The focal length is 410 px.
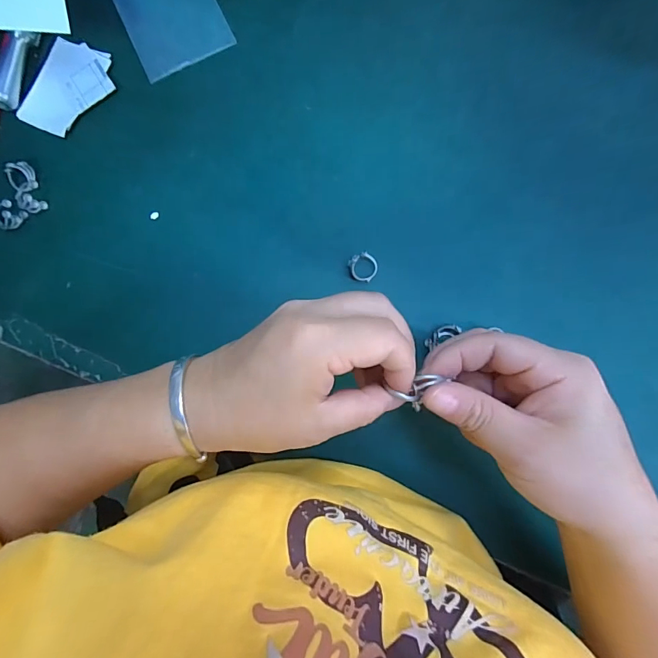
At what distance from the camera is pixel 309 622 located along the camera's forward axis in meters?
0.158

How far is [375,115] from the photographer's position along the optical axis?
330mm

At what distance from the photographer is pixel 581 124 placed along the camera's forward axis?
338 millimetres

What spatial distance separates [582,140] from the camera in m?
0.339

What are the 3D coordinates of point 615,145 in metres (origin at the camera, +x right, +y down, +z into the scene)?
(0.231, -0.151, 0.340)

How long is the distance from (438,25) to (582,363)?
0.308m

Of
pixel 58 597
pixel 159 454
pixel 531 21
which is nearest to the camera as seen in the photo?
pixel 58 597

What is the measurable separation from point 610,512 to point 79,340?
0.356 meters

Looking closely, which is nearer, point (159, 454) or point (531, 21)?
point (159, 454)

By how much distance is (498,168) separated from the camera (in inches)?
13.15

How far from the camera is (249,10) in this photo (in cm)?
32.7

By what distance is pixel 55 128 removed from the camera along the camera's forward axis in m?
0.311

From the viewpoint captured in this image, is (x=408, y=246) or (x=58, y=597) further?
(x=408, y=246)

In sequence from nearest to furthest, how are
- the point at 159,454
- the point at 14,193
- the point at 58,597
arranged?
the point at 58,597
the point at 159,454
the point at 14,193

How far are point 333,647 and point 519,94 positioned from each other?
0.390 m

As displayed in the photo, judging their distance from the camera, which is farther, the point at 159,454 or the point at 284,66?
the point at 284,66

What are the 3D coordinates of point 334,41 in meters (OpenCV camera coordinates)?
(0.004, -0.244, 0.331)

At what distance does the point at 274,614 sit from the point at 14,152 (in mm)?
377

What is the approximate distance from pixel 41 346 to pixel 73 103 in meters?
0.201

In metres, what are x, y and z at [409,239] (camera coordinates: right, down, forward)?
(0.063, -0.072, 0.327)

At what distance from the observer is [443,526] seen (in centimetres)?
28.2

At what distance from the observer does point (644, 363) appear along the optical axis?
1.089 ft
